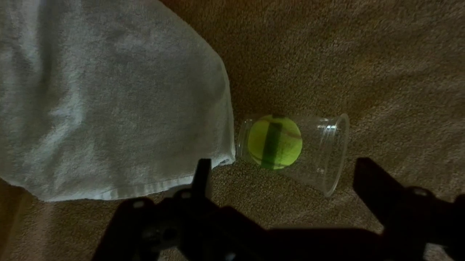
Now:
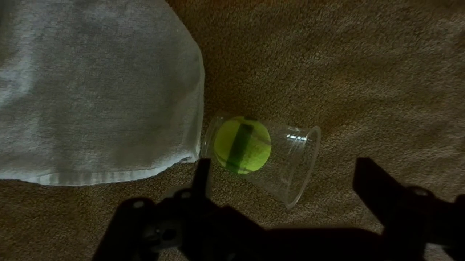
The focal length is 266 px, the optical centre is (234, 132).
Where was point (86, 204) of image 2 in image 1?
hidden
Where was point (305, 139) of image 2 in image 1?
[335, 127]
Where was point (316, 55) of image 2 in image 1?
[335, 42]
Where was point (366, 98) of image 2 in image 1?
[393, 75]
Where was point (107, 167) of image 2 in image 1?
[156, 178]
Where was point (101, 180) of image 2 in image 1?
[153, 190]
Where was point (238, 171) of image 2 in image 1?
[273, 167]
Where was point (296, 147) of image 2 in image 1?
[328, 136]
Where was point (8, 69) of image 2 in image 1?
[63, 106]
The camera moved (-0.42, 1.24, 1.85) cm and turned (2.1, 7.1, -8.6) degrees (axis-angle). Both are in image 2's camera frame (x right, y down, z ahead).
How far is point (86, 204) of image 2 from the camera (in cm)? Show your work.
In image 1: hidden, so can't triangulate
Estimated depth ≈ 33.1 cm
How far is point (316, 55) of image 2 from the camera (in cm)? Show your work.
In image 1: (335, 42)
Lens distortion: small
Corrected for the turn = (335, 42) rotated by (-2.1, -7.1, 8.6) degrees = (309, 69)
Disparity in y = 69 - 55 = 14 px
Pixels from centre = 69 - 132 = -63 px
Depth = (focal length * move down - pixels from centre * move ahead) / disparity = (266 * 1.24 - (-63) * 1.85) / 14 = (329.84 - (-116.55)) / 14 = 446.39 / 14 = 31.9 cm
